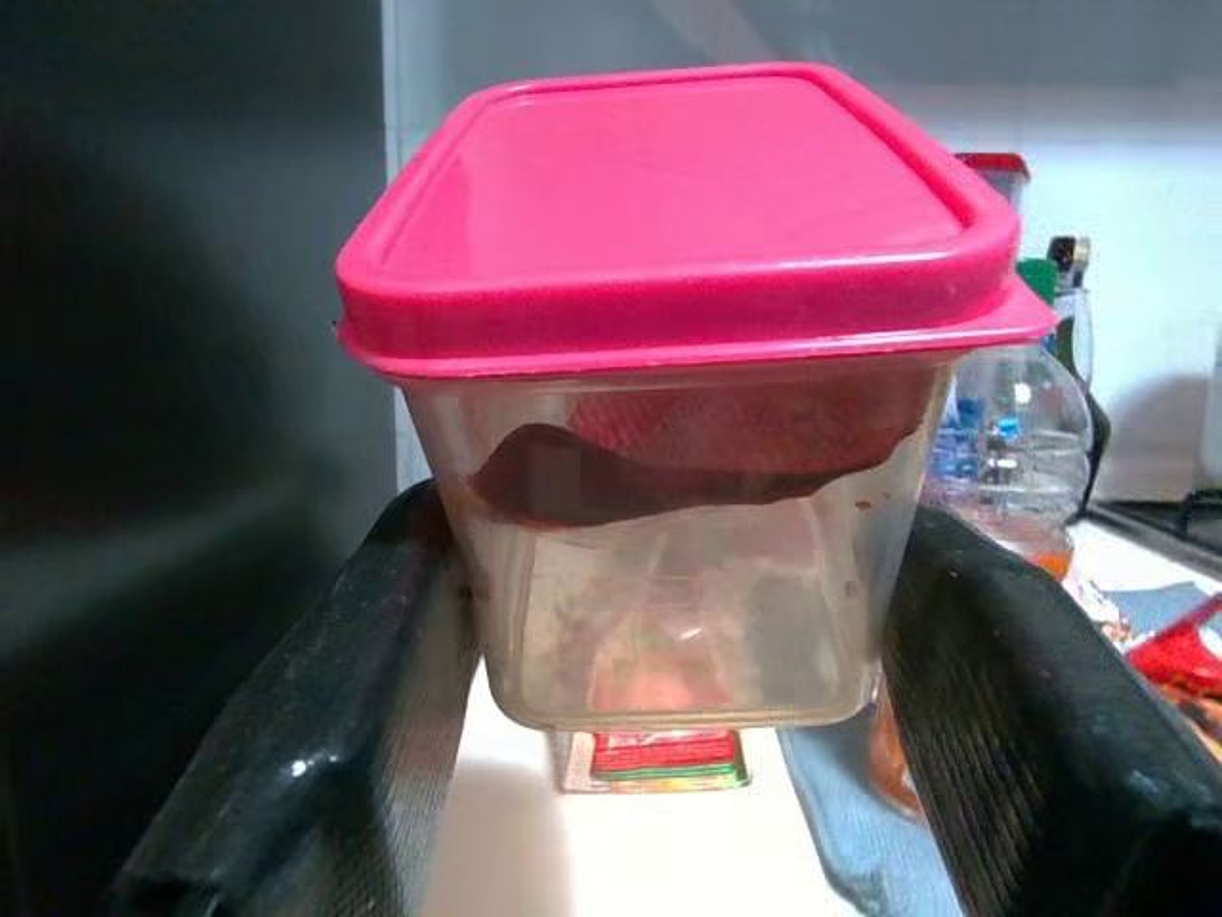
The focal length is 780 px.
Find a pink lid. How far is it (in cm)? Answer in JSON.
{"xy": [718, 214], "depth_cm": 7.1}
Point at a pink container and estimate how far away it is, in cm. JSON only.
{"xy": [669, 306], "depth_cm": 5.9}
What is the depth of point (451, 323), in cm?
6.0
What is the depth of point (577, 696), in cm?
9.9
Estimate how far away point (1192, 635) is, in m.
0.28
